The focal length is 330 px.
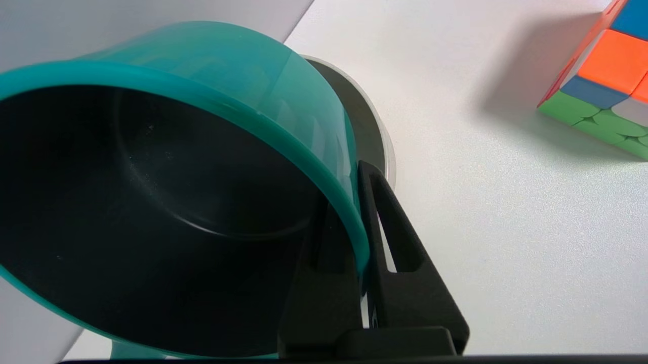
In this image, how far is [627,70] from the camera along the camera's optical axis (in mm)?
113

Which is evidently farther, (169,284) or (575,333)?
(575,333)

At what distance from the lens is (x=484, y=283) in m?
0.20

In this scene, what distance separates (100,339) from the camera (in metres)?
0.33

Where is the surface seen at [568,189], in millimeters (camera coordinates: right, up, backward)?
(141, -6, -184)

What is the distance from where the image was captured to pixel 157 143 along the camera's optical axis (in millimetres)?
146

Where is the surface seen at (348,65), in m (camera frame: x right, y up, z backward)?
(0.020, 0.082, -0.236)

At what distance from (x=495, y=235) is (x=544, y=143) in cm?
6.1

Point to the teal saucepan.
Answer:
(213, 81)

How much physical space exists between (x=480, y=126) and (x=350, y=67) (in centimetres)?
9.7

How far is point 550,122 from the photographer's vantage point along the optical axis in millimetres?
189

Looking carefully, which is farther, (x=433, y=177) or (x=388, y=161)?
(x=433, y=177)

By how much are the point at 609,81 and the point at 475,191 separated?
3.84 inches

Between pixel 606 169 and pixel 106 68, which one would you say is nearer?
pixel 106 68

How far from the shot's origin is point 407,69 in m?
0.22

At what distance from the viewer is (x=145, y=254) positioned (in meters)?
0.15

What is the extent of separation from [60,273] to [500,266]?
22.0 cm

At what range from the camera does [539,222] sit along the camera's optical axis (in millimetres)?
189
